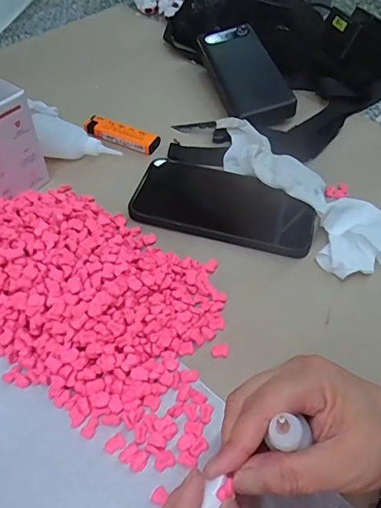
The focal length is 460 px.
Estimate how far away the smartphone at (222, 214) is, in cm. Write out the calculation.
Edge pixels: (137, 187), (315, 228)
Real size across the view ≈ 16.7 cm
Size in the image = √((315 - 137)² + (228 - 187)²) = 183 px
Depth = focal length × real size / size in the image = 460 × 16.7 / 183 = 42.0 cm
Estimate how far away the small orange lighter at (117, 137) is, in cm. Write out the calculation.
Edge pixels: (85, 122), (158, 146)
Real size across the view ≈ 8.1 cm
Size in the image = √((158 - 85)² + (146 - 122)²) = 77 px
Depth = focal length × real size / size in the image = 460 × 8.1 / 77 = 48.4 cm
